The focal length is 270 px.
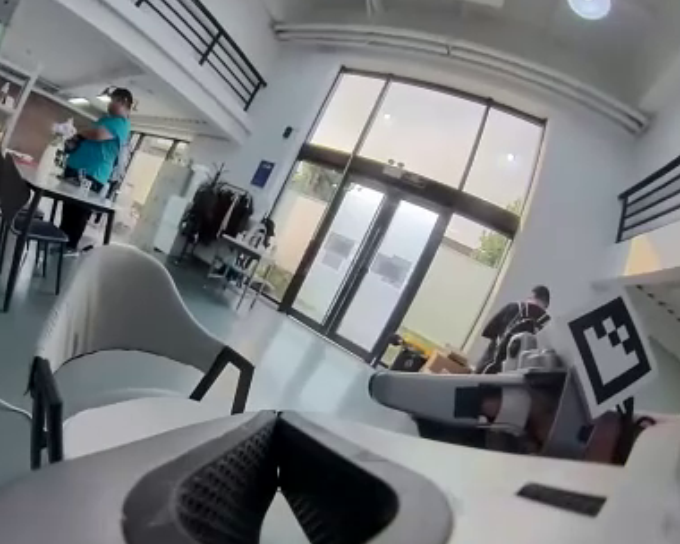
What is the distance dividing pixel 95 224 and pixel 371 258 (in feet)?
16.226

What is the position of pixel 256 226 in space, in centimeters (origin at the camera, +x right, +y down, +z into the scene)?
(-124.6, -71.1, 395.2)

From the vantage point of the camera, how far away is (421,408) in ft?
0.536

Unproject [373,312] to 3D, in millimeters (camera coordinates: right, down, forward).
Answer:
(473, 562, 3844)

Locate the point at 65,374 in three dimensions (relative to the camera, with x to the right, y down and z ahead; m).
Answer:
(-1.190, 0.467, 0.760)

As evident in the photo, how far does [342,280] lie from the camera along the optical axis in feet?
13.085

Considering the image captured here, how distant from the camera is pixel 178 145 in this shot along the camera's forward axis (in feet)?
16.142

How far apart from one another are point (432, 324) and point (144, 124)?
23.917ft

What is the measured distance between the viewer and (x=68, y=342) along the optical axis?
14.67 inches

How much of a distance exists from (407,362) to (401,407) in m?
3.389

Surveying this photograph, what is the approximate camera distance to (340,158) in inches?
165.10

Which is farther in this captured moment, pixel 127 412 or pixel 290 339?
pixel 290 339

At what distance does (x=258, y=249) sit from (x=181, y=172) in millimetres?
2264

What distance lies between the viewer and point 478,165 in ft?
12.435

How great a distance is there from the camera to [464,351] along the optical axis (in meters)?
3.466

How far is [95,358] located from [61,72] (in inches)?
245.38

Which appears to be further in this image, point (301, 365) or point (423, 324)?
point (423, 324)

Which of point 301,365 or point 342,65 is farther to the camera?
point 342,65

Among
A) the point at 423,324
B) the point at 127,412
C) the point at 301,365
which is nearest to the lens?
the point at 127,412

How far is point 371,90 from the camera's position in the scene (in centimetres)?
428.0

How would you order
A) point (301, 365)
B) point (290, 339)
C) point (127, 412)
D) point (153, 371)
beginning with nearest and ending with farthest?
1. point (127, 412)
2. point (153, 371)
3. point (301, 365)
4. point (290, 339)

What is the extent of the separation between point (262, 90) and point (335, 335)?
4569 mm

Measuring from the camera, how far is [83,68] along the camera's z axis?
8.912 feet
